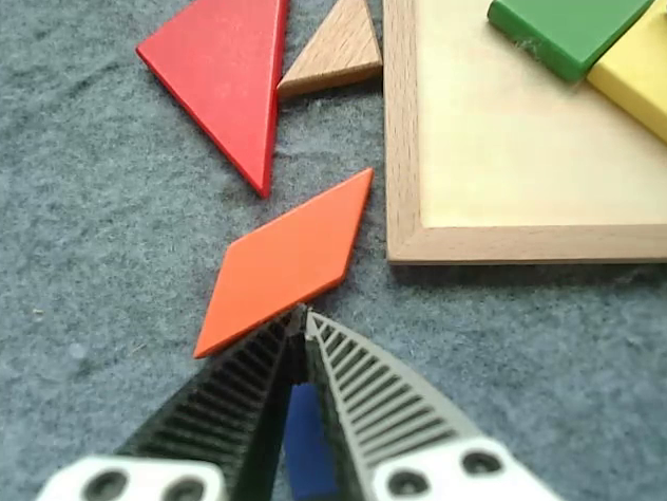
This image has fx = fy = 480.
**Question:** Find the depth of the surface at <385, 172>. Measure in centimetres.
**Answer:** 15.0 cm

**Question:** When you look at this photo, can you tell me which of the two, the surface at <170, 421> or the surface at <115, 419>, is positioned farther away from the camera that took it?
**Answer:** The surface at <115, 419>

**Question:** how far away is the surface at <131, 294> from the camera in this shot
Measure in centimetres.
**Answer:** 14.9 cm

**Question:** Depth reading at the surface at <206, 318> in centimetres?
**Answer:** 13.7 cm

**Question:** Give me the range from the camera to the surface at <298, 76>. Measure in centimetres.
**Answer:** 15.0 cm

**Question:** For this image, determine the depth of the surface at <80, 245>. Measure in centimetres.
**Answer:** 15.4 cm

